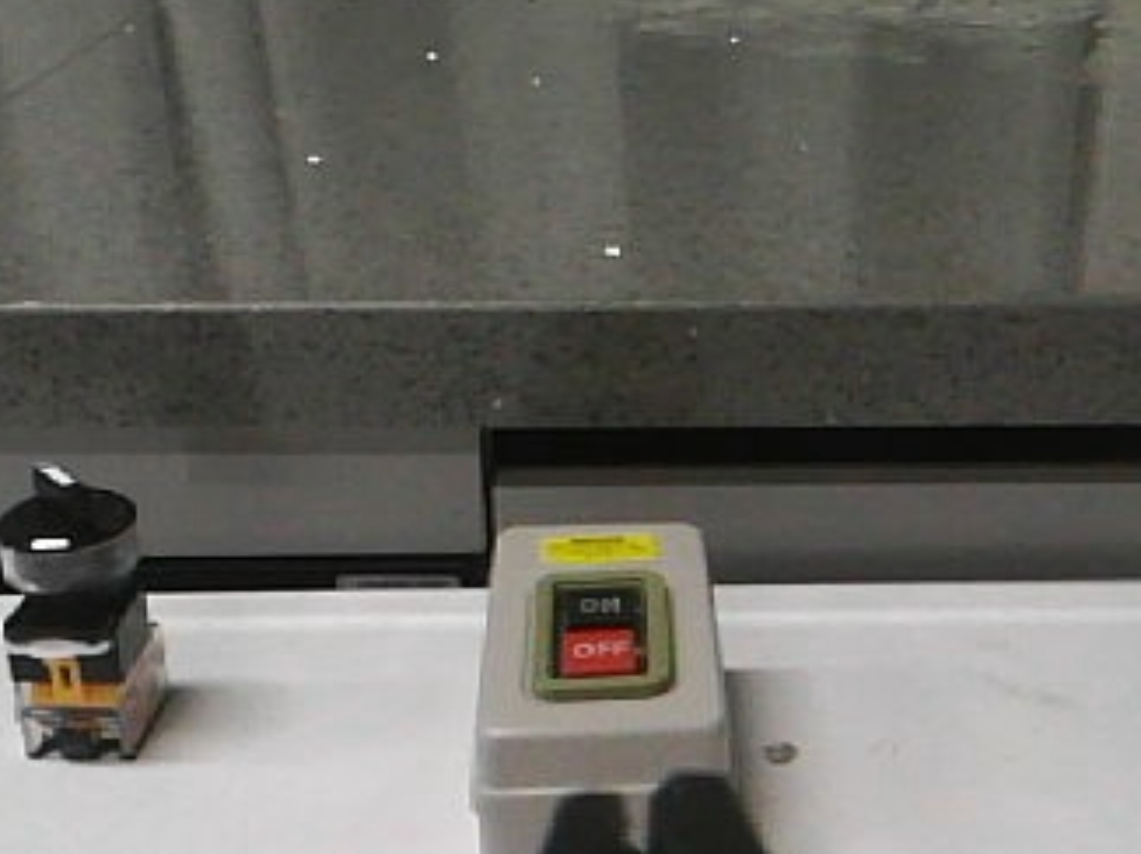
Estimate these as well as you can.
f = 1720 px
Prompt: Which side edge, left or right, could the black-capped switch at (75,617) reach only after the longer sideways trip?
a: left b: right
Response: b

Prompt: Would shoving the black-capped switch at (75,617) rightward bring it closer to the middle of the picture?
a: no b: yes
Response: b

